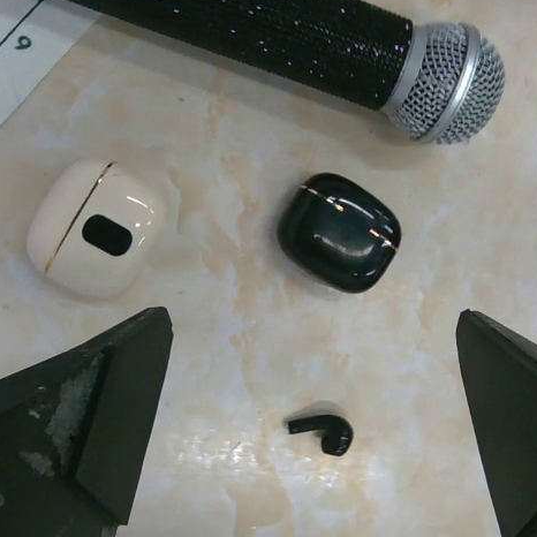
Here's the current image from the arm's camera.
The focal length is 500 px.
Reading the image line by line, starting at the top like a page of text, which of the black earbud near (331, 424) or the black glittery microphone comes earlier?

the black glittery microphone

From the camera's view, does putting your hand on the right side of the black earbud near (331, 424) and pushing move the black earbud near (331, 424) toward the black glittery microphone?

no

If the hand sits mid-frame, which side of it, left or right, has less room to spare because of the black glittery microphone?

right

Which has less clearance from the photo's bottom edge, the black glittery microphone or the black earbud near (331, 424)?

the black earbud

